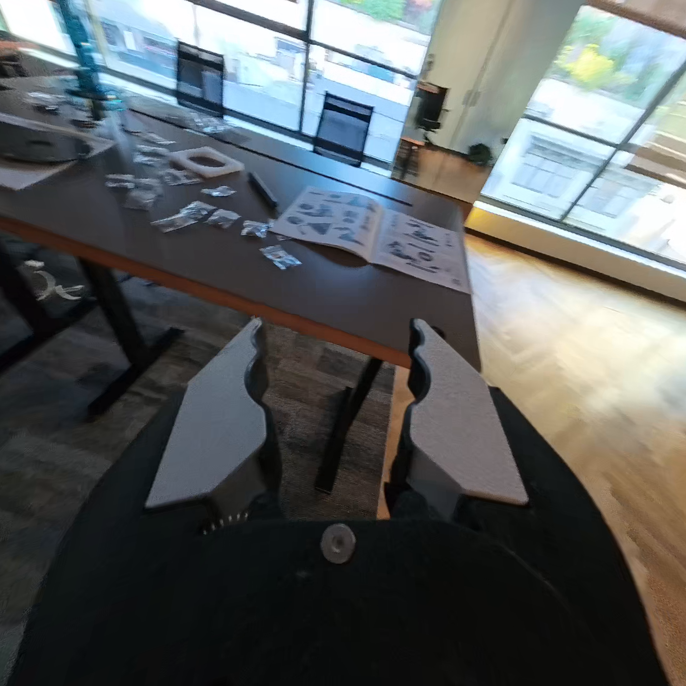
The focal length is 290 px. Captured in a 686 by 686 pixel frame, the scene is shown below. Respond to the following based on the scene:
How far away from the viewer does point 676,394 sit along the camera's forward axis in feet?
7.645

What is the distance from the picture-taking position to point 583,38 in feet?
8.175

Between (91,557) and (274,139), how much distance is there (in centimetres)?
114.7

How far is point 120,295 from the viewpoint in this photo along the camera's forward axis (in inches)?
44.96

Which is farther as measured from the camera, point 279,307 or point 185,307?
point 185,307

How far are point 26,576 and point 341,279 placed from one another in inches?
52.79

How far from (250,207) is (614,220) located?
453.0cm

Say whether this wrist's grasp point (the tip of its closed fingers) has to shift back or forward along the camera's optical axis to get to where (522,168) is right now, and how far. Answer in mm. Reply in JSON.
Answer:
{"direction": "forward", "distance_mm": 3102}

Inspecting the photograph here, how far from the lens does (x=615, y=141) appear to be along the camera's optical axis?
293.2 centimetres

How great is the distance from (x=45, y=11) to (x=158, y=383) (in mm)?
4921

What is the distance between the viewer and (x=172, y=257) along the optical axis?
44.4 centimetres

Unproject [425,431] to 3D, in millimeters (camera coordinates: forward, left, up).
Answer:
(75, -22, -23)

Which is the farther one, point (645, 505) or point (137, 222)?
point (645, 505)

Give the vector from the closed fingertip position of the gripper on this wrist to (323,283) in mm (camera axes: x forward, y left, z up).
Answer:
(334, 31, 87)

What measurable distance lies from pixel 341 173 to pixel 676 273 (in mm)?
4609

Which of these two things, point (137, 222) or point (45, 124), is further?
point (45, 124)

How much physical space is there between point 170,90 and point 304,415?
436.6cm

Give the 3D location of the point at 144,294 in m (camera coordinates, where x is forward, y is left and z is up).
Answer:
(1.760, 1.211, 0.294)

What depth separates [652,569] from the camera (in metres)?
1.355

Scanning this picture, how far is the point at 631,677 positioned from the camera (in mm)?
40

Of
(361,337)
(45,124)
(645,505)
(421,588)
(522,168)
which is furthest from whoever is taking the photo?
(522,168)

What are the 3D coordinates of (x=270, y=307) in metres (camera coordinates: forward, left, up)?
(0.424, 0.106, 0.052)

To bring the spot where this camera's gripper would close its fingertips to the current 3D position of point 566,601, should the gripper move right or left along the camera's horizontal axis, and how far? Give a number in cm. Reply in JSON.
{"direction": "right", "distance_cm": 3.7}

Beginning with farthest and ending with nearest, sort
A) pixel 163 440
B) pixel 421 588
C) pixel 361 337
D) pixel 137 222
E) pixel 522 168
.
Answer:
pixel 522 168
pixel 137 222
pixel 361 337
pixel 163 440
pixel 421 588

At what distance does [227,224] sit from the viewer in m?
0.538

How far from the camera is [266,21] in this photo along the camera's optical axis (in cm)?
290.2

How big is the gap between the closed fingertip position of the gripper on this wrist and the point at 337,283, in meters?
0.354
